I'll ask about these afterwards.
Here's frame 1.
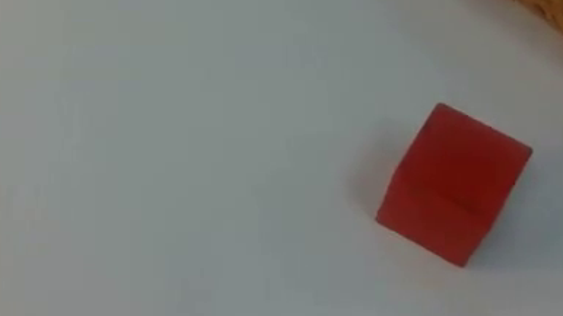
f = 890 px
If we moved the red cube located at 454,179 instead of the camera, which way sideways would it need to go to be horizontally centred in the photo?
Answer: Left
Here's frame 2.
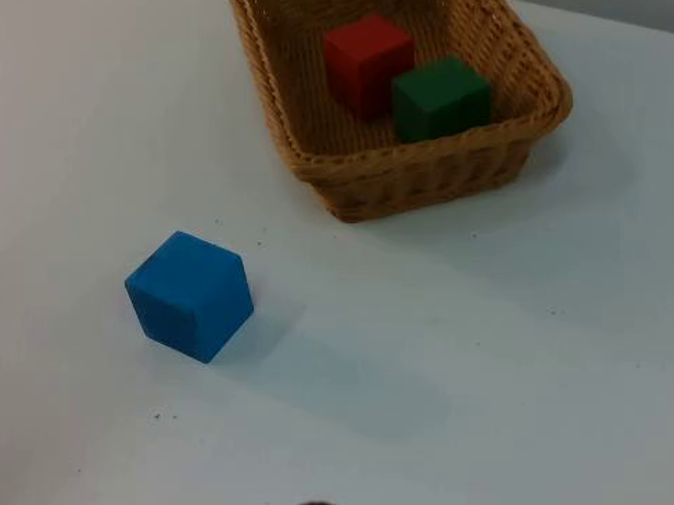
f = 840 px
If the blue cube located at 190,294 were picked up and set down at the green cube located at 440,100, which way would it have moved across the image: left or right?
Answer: Right
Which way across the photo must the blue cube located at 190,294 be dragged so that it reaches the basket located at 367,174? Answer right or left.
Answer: Right
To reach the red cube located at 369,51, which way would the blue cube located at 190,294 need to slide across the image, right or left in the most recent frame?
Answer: Right
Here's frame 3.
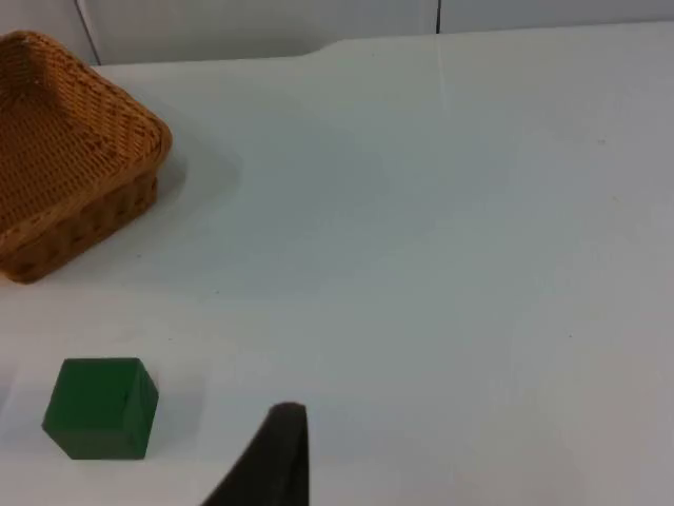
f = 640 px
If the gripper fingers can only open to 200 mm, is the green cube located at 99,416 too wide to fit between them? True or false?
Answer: False
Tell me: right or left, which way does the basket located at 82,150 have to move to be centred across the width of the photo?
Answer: Right
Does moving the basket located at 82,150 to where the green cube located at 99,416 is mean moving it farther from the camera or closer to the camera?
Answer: Closer
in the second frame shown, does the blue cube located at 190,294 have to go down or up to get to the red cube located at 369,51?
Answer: Up
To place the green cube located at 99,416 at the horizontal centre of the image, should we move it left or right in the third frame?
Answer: Right
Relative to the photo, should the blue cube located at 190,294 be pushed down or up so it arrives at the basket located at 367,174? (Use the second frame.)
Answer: Up
